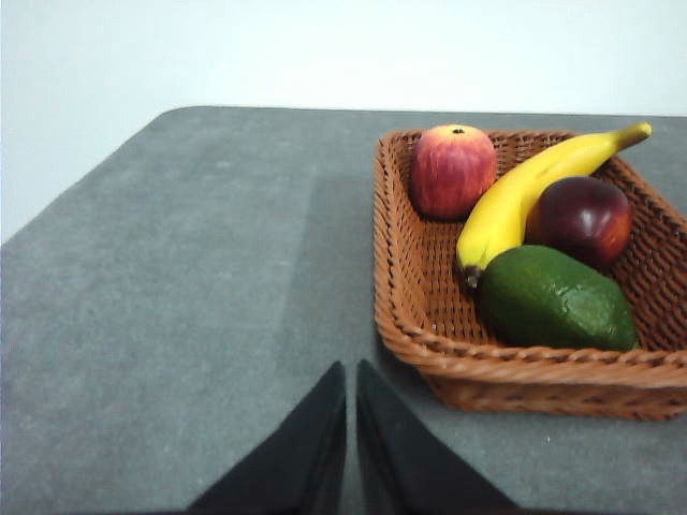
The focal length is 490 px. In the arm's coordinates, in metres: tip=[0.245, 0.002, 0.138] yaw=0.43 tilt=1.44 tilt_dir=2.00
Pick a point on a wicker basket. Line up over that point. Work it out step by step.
Wicker basket: pixel (399, 302)
Where the gripper would land: below the image
Error right in the image ≈ 0.022 m
Error up in the image ≈ 0.103 m
Image right, in the arm's axes = (cos(yaw), sin(yaw)) = (cos(0.43), sin(0.43)) = (0.909, 0.417)
Image up, in the arm's axes = (-sin(yaw), cos(yaw)) = (-0.417, 0.909)
Move = error right × image right + error up × image up = 0.022 × (0.909, 0.417) + 0.103 × (-0.417, 0.909) = (-0.023, 0.103) m
Target = tip + move = (0.245, 0.002) + (-0.023, 0.103) = (0.222, 0.105) m
Distance to move = √((-0.023)² + 0.103²) = 0.106 m
Already lined up (within 0.02 m)? 0.106 ≥ 0.02, so no
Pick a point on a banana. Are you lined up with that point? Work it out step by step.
Banana: pixel (526, 193)
Where the gripper would land: below the image
Error right in the image ≈ 0.127 m
Error up in the image ≈ 0.244 m
Image right, in the arm's axes = (cos(yaw), sin(yaw)) = (cos(0.43), sin(0.43)) = (0.909, 0.417)
Image up, in the arm's axes = (-sin(yaw), cos(yaw)) = (-0.417, 0.909)
Move = error right × image right + error up × image up = 0.127 × (0.909, 0.417) + 0.244 × (-0.417, 0.909) = (0.014, 0.275) m
Target = tip + move = (0.245, 0.002) + (0.014, 0.275) = (0.259, 0.277) m
Distance to move = √(0.014² + 0.275²) = 0.275 m
Lined up (within 0.02 m)? 0.275 ≥ 0.02, so no
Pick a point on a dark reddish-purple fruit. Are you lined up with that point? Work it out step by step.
Dark reddish-purple fruit: pixel (582, 220)
Where the gripper would land: below the image
Error right in the image ≈ 0.146 m
Error up in the image ≈ 0.194 m
Image right, in the arm's axes = (cos(yaw), sin(yaw)) = (cos(0.43), sin(0.43)) = (0.909, 0.417)
Image up, in the arm's axes = (-sin(yaw), cos(yaw)) = (-0.417, 0.909)
Move = error right × image right + error up × image up = 0.146 × (0.909, 0.417) + 0.194 × (-0.417, 0.909) = (0.052, 0.237) m
Target = tip + move = (0.245, 0.002) + (0.052, 0.237) = (0.297, 0.239) m
Distance to move = √(0.052² + 0.237²) = 0.243 m
Lined up (within 0.02 m)? 0.243 ≥ 0.02, so no
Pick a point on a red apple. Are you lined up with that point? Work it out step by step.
Red apple: pixel (451, 171)
Where the gripper would land: below the image
Error right in the image ≈ 0.075 m
Error up in the image ≈ 0.267 m
Image right, in the arm's axes = (cos(yaw), sin(yaw)) = (cos(0.43), sin(0.43)) = (0.909, 0.417)
Image up, in the arm's axes = (-sin(yaw), cos(yaw)) = (-0.417, 0.909)
Move = error right × image right + error up × image up = 0.075 × (0.909, 0.417) + 0.267 × (-0.417, 0.909) = (-0.043, 0.274) m
Target = tip + move = (0.245, 0.002) + (-0.043, 0.274) = (0.202, 0.276) m
Distance to move = √((-0.043)² + 0.274²) = 0.277 m
Lined up (within 0.02 m)? 0.277 ≥ 0.02, so no
